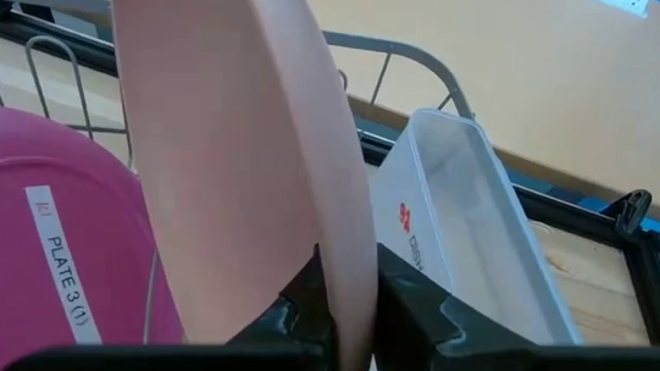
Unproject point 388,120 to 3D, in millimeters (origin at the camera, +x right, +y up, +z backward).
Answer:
(67, 75, -461)

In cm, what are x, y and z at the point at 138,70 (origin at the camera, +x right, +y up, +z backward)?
(-8.6, 5.2, -17.4)

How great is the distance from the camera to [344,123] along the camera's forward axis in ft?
0.240

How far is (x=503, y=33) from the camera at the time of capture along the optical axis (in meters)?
0.633

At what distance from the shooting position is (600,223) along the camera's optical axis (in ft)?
1.468

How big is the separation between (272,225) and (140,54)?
0.317 ft

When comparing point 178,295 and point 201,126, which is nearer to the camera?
point 201,126

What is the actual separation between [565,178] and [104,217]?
499 millimetres

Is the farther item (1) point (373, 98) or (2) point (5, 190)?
(1) point (373, 98)

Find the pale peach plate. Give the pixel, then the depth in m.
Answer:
(247, 158), 0.146 m

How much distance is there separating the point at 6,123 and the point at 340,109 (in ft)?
0.659

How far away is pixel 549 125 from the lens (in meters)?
0.528

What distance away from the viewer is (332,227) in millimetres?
68

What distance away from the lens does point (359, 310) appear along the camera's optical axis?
0.071 meters

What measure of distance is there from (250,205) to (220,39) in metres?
0.061

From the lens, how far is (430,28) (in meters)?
0.581

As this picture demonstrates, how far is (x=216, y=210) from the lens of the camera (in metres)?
0.173

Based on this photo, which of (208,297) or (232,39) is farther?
(208,297)
